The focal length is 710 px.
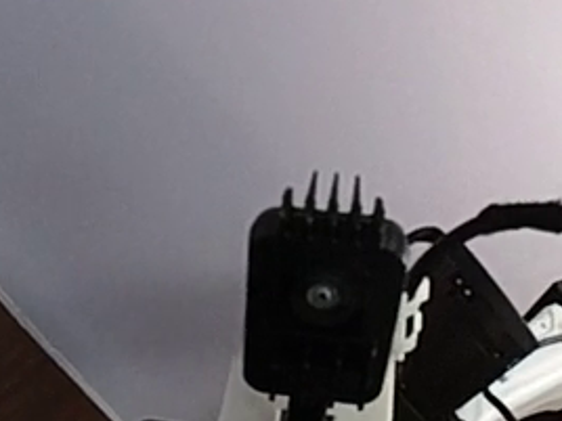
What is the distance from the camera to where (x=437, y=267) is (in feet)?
0.858

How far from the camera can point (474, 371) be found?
25.5 centimetres

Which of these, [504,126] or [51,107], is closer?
[504,126]

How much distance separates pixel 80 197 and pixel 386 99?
343 millimetres

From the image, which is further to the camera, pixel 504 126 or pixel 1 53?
pixel 1 53

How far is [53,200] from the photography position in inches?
29.65

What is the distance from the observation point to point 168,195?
0.736 m

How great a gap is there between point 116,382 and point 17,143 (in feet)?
0.963

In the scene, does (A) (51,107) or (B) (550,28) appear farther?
(A) (51,107)

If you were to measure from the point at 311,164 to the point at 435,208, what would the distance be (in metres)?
0.133

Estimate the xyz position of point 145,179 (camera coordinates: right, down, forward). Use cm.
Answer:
(-14.3, -3.3, 73.6)

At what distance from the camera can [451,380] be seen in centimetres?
25.8

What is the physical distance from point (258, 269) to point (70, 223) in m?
0.636

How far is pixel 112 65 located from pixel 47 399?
0.353 m

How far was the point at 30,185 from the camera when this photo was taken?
754mm

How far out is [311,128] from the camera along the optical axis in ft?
2.319

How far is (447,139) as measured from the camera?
0.691m

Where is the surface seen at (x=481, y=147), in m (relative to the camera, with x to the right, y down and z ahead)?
(0.201, -0.062, 0.688)

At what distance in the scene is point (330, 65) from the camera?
69.4 cm

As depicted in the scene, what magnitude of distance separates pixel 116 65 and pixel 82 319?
0.940ft

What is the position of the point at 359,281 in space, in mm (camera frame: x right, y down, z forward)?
(18, 16, 161)
